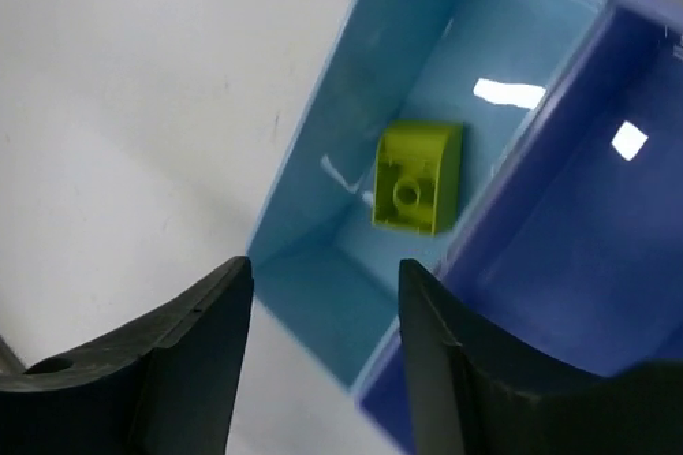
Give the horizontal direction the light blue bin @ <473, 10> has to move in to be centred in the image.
left

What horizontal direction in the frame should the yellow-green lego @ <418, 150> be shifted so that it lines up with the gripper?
left

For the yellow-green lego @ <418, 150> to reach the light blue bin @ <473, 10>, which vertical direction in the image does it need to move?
up

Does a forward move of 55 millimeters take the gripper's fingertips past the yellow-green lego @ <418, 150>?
no

